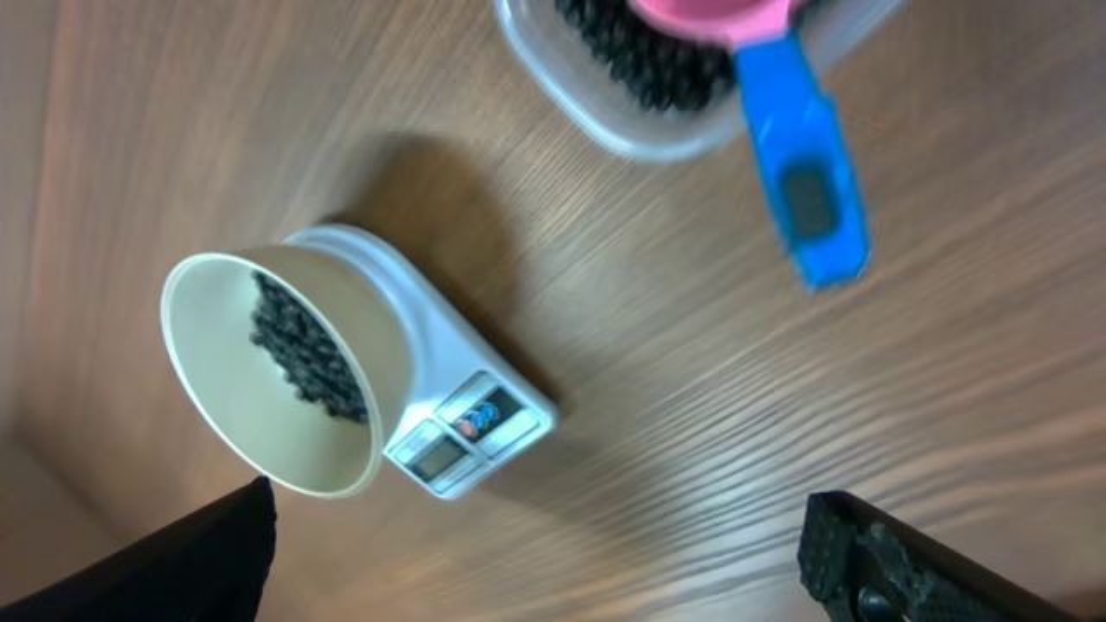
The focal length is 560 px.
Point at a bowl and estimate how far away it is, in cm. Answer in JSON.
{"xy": [317, 451], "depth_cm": 39.2}
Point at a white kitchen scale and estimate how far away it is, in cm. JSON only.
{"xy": [477, 415], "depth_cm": 39.0}
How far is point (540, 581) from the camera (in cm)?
47.9
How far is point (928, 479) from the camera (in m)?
0.301
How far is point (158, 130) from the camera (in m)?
0.428
